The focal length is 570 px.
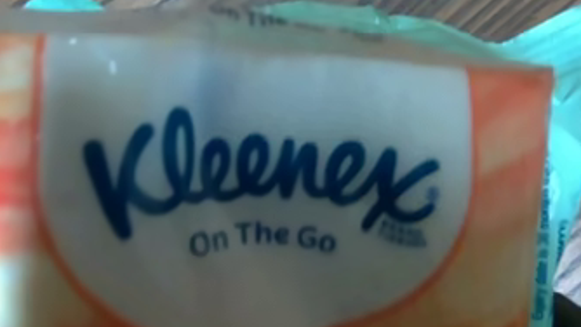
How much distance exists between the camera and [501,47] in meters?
0.169

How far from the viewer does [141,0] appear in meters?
0.165

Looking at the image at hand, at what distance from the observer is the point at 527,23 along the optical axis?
16.8cm

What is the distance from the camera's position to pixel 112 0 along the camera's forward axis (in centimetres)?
16.5
